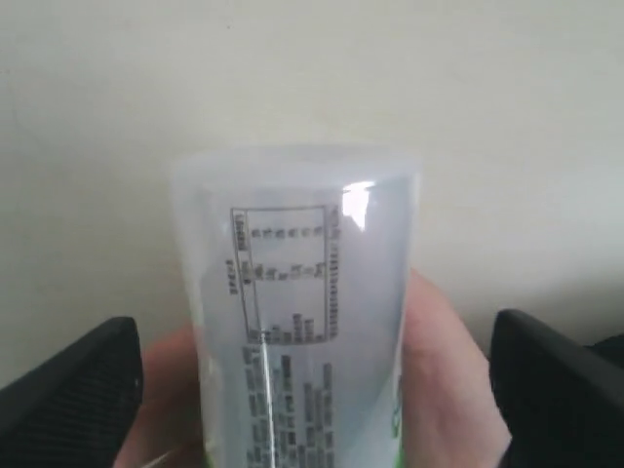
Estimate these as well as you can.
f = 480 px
1. Guess how far the surface at [58, 251] is from the lens.
A: 22 cm
B: 12 cm
A
2. What's the camera's distance to the surface at [84, 66]?
A: 55 cm
B: 22 cm
C: 14 cm
D: 34 cm
B
3. How much further from the camera does the surface at [283, 61] appear to be than the surface at [46, 385]?
A: 6 cm
B: 9 cm
C: 14 cm
D: 4 cm
C
4. Quick one: depth of the surface at [506, 300]?
A: 43 cm
B: 25 cm
C: 15 cm
D: 9 cm
B
5. How far away does the surface at [601, 19] sit from the point where this was shot?
A: 55 cm
B: 24 cm
C: 84 cm
D: 37 cm
B
6. Estimate how far from the lens the surface at [267, 165] is.
A: 43 cm
B: 22 cm
C: 11 cm
B
